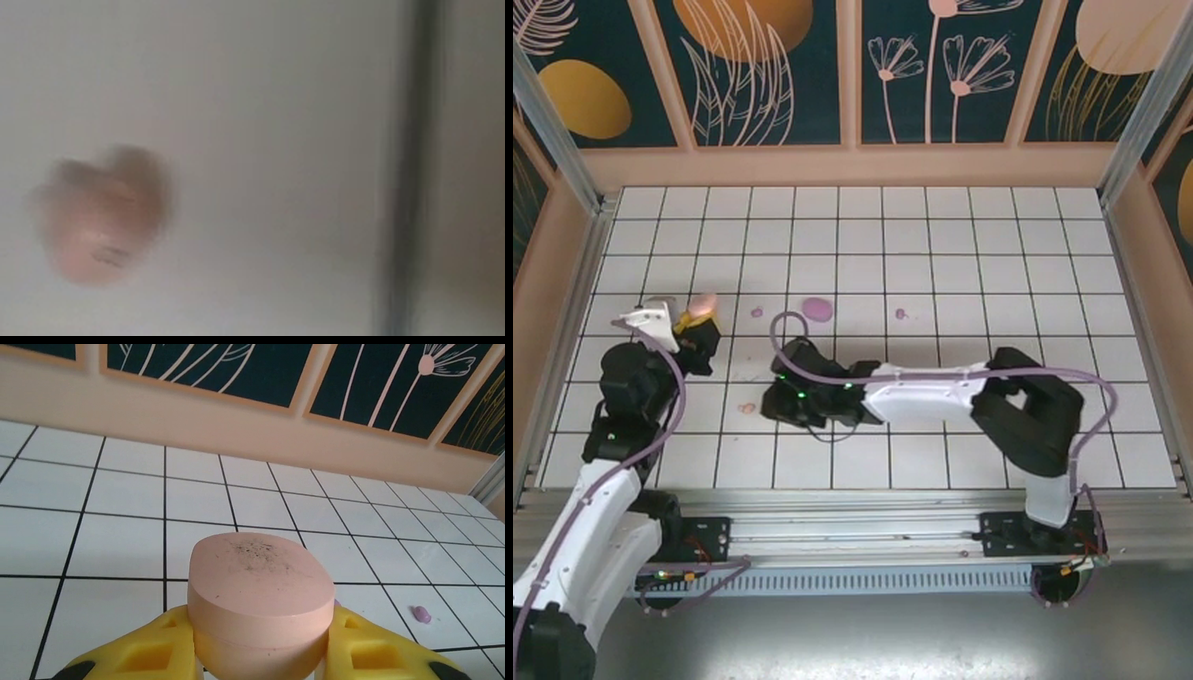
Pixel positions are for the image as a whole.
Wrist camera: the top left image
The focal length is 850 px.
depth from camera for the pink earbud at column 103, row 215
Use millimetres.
The pink earbud at column 103, row 215 sits about 161 millimetres away.

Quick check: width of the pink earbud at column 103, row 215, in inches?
It's about 0.9 inches across.

